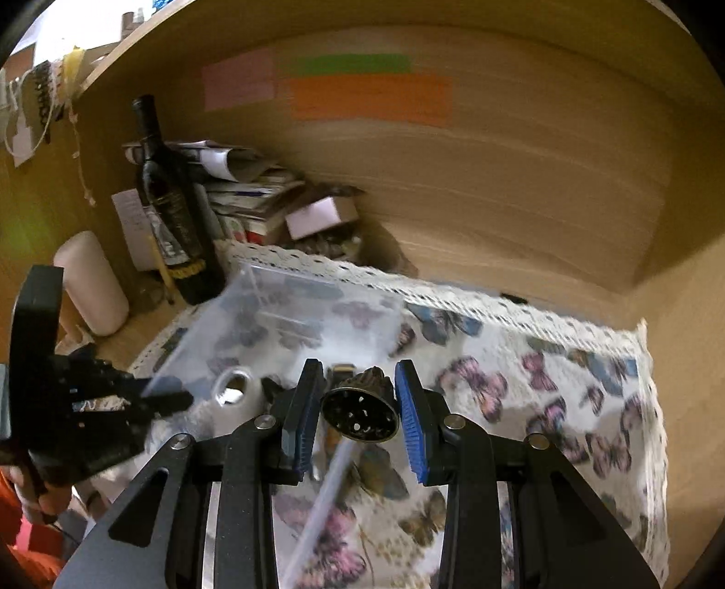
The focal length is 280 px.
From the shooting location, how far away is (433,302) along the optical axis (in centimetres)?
32.8

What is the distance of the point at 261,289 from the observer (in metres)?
0.290

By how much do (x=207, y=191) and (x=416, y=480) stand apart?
0.405 m

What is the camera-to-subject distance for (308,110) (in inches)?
12.46

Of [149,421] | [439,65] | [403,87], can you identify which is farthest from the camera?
[403,87]

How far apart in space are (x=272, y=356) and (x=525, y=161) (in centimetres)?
35.8

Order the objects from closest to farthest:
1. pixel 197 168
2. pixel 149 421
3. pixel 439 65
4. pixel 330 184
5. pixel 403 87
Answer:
pixel 149 421, pixel 439 65, pixel 403 87, pixel 197 168, pixel 330 184

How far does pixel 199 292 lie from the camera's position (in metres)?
0.338

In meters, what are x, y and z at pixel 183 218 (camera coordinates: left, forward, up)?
(0.211, 0.279, 0.092)

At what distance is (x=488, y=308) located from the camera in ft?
1.022

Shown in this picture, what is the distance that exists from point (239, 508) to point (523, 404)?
27.1 centimetres

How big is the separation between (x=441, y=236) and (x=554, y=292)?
189 mm

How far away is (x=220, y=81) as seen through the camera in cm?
30.9

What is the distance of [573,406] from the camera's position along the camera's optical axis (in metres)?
0.219

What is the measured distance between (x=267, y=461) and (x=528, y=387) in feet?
0.889

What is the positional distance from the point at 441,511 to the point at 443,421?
0.162 m

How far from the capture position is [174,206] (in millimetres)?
264

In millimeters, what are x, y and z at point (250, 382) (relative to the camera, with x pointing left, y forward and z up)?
(93, 215, -73)

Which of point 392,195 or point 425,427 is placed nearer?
point 425,427

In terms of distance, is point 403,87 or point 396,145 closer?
point 403,87

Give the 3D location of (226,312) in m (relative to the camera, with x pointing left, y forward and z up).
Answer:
(0.137, 0.265, -0.018)

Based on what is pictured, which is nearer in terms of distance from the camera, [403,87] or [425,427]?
[425,427]

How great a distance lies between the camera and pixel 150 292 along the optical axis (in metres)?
0.374
